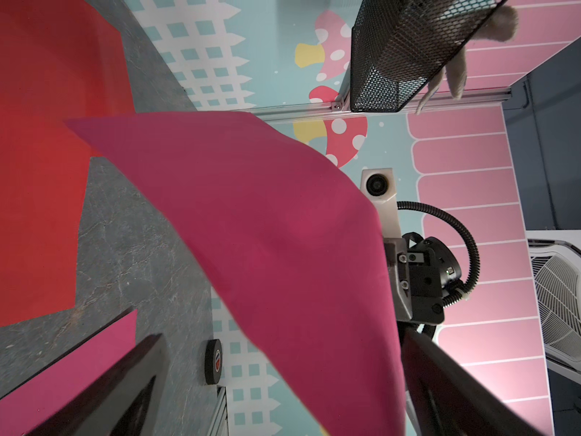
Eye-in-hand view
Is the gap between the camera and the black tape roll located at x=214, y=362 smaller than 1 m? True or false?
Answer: true
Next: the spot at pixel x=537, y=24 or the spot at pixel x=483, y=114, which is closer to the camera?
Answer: spot at pixel x=537, y=24
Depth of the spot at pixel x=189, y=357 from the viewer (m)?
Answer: 0.465
